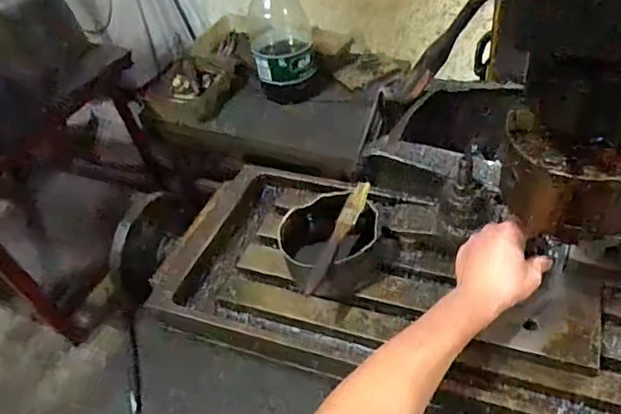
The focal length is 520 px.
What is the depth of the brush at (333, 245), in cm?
55.4
